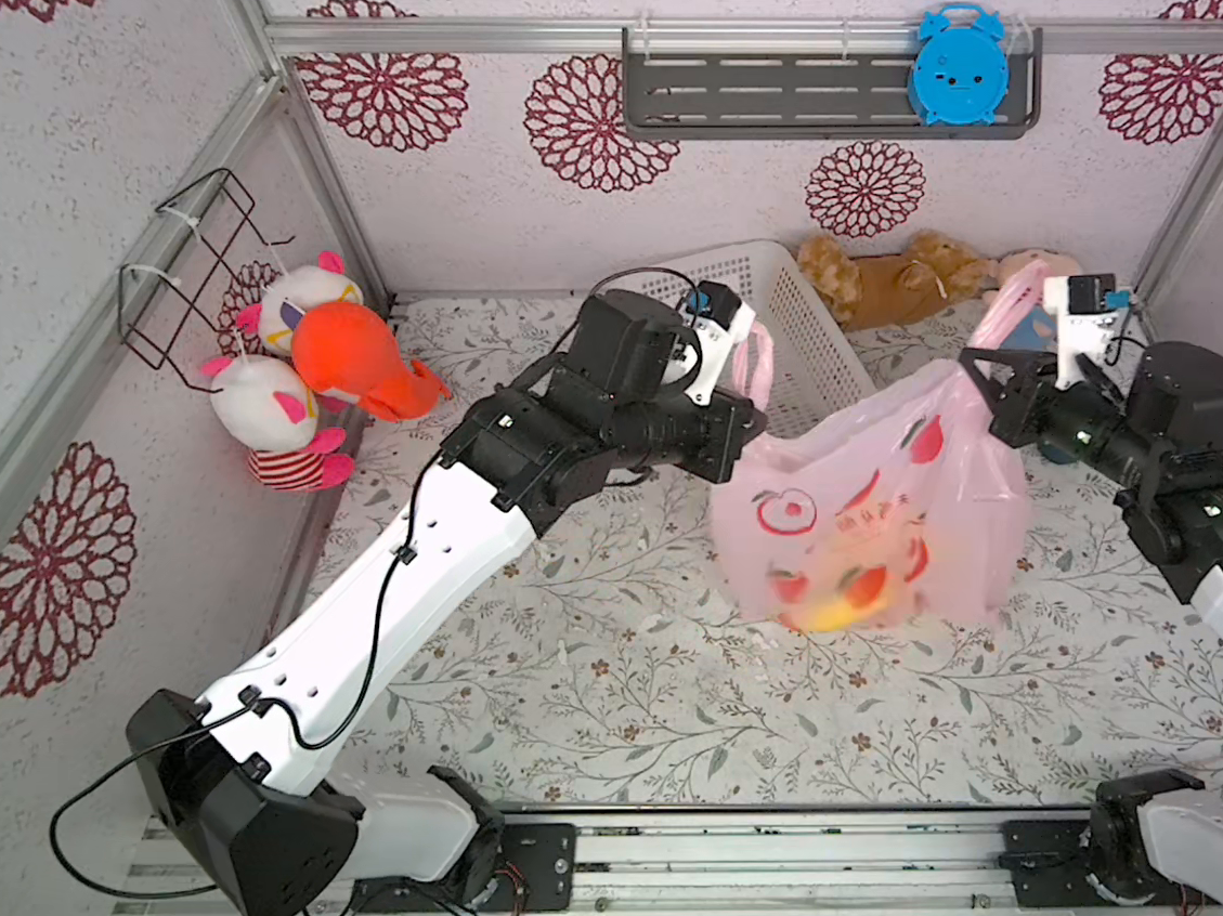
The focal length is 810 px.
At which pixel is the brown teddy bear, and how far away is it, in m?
(936, 270), 1.136 m
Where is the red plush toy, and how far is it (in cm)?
(358, 353), 88.8 cm
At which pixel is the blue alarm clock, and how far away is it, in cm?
(960, 77), 91.6 cm
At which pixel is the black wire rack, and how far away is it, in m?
(164, 308), 0.769 m
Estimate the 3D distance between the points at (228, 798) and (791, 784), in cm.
56.3
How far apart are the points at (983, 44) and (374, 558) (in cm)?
81.8
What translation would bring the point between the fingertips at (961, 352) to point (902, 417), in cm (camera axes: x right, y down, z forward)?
-5.1, 6.0, 0.8
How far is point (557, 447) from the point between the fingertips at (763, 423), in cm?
26.4
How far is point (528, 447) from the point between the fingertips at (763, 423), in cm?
27.1
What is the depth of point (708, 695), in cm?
85.9
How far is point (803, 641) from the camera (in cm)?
89.9
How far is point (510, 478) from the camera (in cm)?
46.9
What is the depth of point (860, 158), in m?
1.115
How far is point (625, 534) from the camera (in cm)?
98.4
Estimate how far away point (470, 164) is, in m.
1.101
